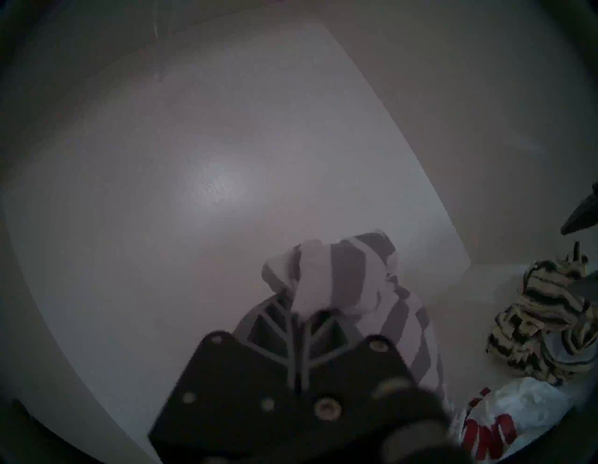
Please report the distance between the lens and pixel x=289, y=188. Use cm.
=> 50.0 cm.
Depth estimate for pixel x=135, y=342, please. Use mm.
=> 393 mm.
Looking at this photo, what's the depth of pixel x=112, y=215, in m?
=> 0.406 m.
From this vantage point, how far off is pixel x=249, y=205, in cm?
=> 47.5 cm.
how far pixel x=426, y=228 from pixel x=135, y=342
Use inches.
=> 28.4 in.
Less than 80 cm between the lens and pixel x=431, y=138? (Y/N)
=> Y.
